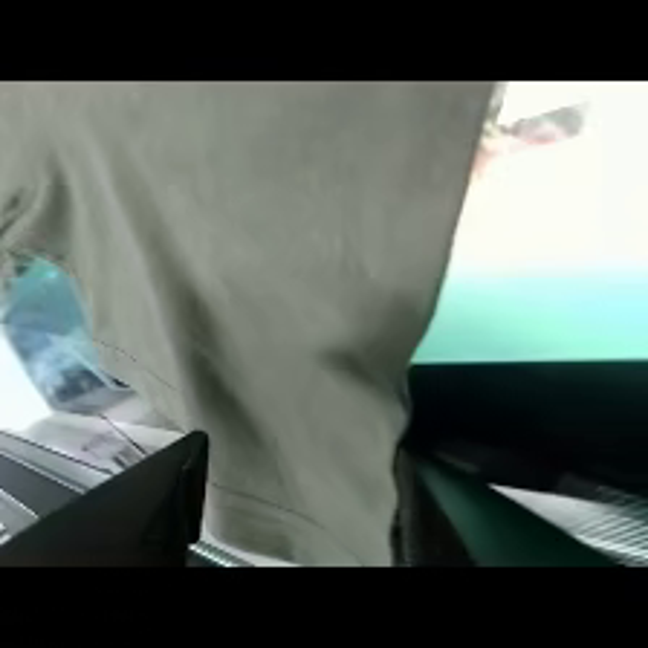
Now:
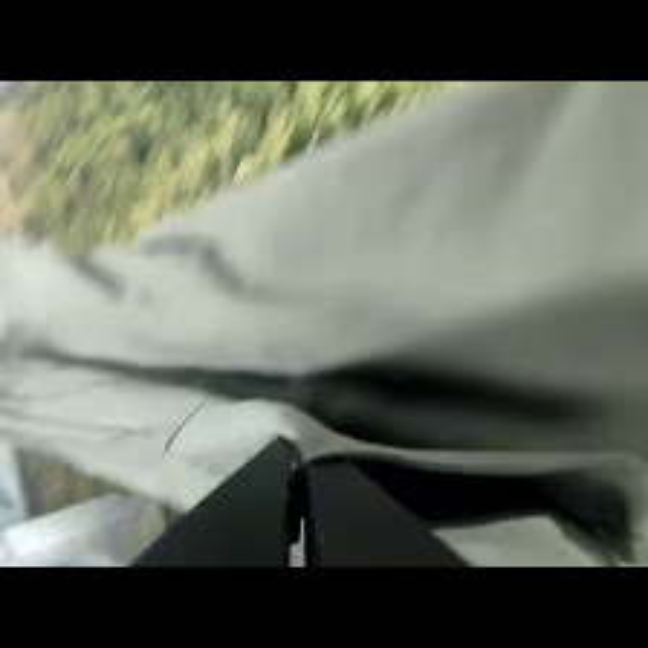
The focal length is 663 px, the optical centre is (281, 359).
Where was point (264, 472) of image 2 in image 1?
on the gripper
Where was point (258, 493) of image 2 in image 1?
on the gripper
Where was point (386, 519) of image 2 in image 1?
on the gripper
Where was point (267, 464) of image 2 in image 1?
on the gripper
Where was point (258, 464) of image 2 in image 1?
on the gripper
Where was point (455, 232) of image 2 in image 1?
out of view
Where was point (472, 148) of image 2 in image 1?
out of view
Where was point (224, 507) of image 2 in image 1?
on the gripper
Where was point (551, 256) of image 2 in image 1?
out of view
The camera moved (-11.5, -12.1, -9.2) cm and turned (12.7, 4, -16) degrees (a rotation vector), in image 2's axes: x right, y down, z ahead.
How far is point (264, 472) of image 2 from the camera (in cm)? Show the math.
Same point in image 1: it moves with the camera, so can't triangulate
Estimated depth: about 13.6 cm
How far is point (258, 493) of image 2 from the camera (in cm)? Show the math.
Same point in image 1: it moves with the camera, so can't triangulate
Estimated depth: about 12.6 cm
